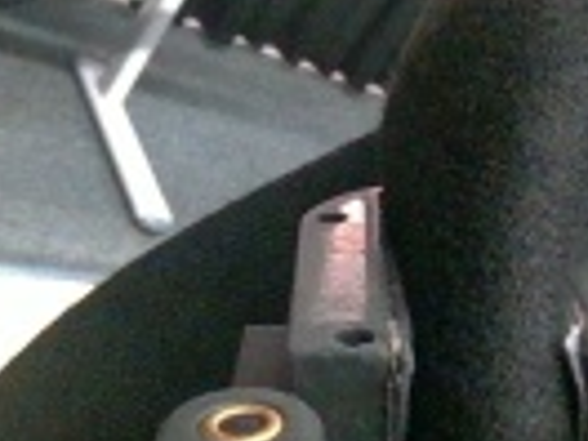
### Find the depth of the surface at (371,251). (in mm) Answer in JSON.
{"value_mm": 95}

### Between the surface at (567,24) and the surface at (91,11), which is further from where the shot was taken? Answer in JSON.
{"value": "surface at (91,11)"}

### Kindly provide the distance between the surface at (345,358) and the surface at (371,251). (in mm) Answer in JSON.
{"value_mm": 19}

